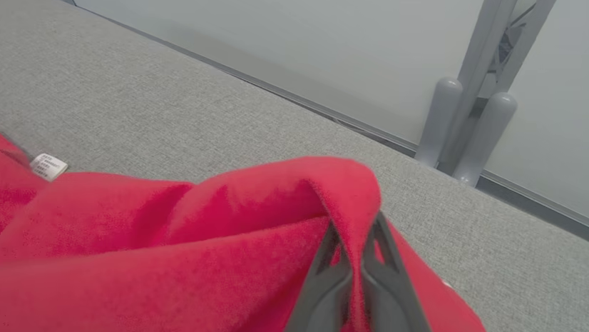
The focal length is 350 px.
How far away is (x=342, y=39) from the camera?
20.19 inches

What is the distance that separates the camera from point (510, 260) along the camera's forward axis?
0.747 feet

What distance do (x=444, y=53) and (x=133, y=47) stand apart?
359 mm

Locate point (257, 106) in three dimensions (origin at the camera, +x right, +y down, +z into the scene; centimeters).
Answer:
(-3.3, -5.1, 31.6)

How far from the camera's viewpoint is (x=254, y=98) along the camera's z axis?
322mm

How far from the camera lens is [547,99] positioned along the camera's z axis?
40.0cm

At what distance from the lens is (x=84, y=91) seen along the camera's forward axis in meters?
0.319

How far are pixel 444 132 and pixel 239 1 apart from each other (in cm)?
38.9

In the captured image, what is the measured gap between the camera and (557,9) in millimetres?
328

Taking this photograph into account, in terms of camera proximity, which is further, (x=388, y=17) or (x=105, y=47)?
(x=388, y=17)

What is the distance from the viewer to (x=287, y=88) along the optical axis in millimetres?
664

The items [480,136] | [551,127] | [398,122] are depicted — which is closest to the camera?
[551,127]

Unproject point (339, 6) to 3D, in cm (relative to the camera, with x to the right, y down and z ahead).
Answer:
(6.0, -21.9, 47.7)

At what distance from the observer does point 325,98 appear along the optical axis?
0.624 meters

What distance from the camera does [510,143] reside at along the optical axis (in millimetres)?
477

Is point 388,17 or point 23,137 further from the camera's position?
point 388,17

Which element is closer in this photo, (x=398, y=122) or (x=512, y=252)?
(x=512, y=252)

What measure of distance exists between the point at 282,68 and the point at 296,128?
361mm

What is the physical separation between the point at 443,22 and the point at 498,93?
12.4cm

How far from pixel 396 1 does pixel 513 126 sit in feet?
0.780

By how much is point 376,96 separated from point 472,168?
0.201 metres

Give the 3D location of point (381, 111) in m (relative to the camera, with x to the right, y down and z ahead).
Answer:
(0.142, -0.090, 0.568)

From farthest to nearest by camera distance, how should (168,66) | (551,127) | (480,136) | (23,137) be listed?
(480,136) > (551,127) > (168,66) > (23,137)
